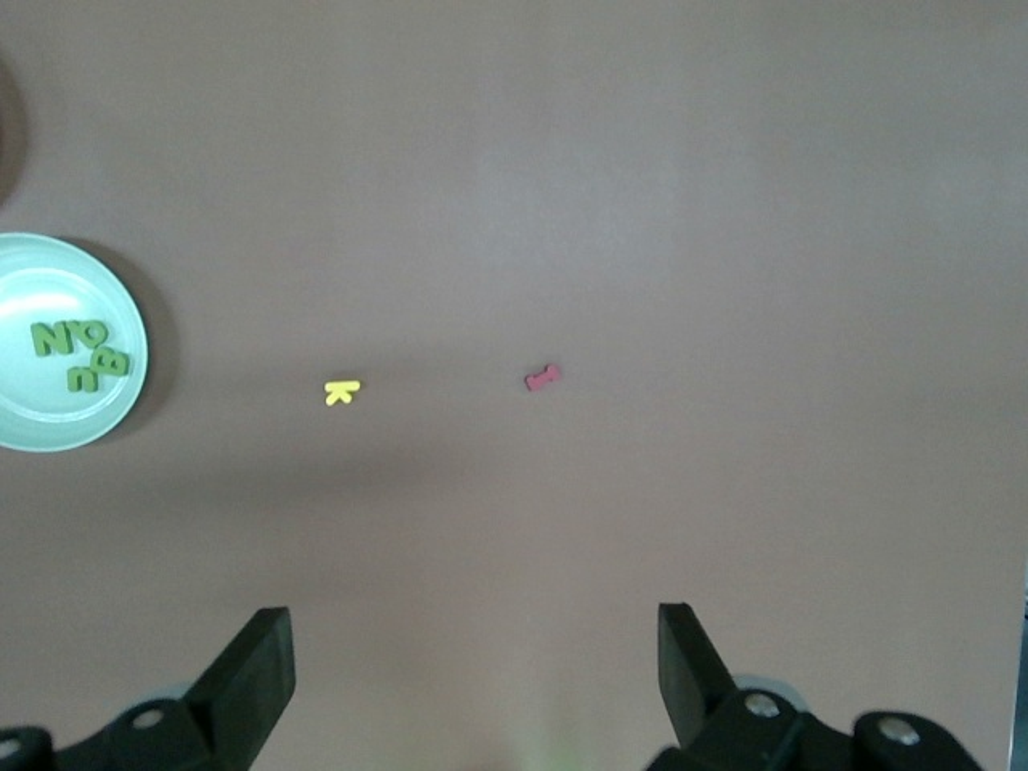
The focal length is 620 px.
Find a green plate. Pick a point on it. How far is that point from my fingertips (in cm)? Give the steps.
Where the fingertips would meet: pixel (476, 614), depth ~ 16.4 cm
Green plate: pixel (65, 365), depth ~ 58.2 cm
Ahead = object depth - fingertip depth = 58.2 - 16.4 = 41.8 cm
Right of the fingertips ~ -41.7 cm
Down from the fingertips ~ -8.1 cm
Distance = sqrt(ahead**2 + right**2 + down**2) = sqrt(41.8**2 + (-41.7)**2 + (-8.1)**2) = 59.6 cm
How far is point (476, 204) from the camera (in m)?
0.595
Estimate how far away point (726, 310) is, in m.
0.637
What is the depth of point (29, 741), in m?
0.097
